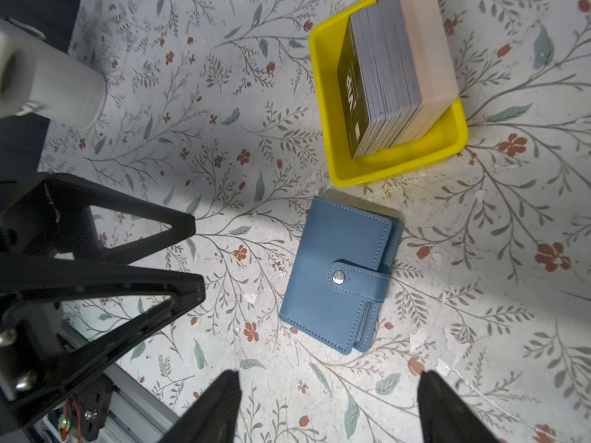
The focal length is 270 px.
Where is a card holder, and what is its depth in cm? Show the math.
Pixel: (350, 240)
Endpoints: (322, 341), (359, 209)
Apparent size = sqrt((359 - 322)^2 + (341 - 209)^2) = 137 px
Real size: about 10.4 cm
Depth = focal length * real size / apparent size = 270 * 10.4 / 137 = 20.5 cm
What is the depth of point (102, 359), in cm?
12.0
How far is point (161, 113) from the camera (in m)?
0.352
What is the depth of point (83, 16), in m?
0.466
